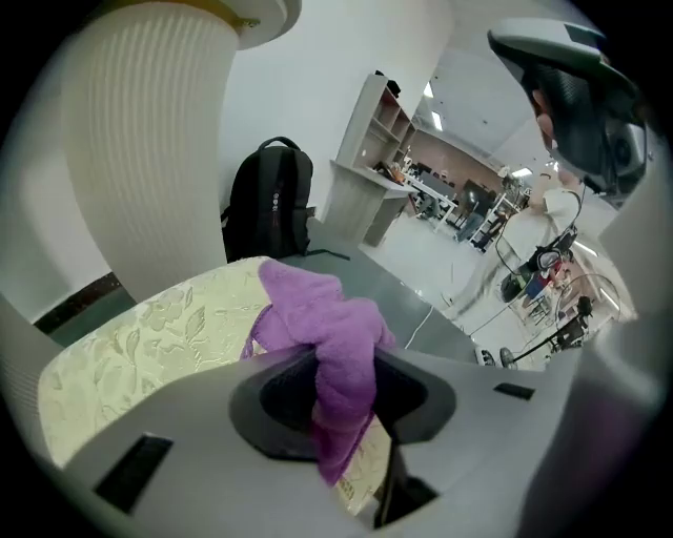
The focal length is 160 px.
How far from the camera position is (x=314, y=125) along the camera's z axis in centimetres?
63.2

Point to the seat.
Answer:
(147, 336)

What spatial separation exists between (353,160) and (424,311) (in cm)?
98.0

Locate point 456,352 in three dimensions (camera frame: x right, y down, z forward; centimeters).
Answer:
(63.3, 44.9, 65.9)

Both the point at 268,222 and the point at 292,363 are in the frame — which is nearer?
the point at 292,363

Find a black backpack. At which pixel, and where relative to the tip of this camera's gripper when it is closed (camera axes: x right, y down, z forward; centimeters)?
(268,199), offset (-23.8, -28.6, 37.6)

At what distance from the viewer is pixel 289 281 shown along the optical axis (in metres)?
0.11

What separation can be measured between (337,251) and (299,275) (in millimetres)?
823

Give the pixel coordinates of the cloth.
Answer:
(327, 336)

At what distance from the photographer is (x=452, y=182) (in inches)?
159.84

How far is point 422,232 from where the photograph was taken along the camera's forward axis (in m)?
2.67

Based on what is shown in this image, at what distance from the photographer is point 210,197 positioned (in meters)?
0.23

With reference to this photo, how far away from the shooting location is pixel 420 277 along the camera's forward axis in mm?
1586

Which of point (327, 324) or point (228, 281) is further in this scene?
point (228, 281)

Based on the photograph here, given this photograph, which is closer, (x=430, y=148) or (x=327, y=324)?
(x=327, y=324)

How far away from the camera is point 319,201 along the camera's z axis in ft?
3.52

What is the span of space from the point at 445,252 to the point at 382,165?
6.775 feet

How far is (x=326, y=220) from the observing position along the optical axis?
116.4 centimetres

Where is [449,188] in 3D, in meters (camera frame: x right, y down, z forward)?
(2.212, -1.560, 2.538)

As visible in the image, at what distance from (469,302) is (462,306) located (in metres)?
0.09
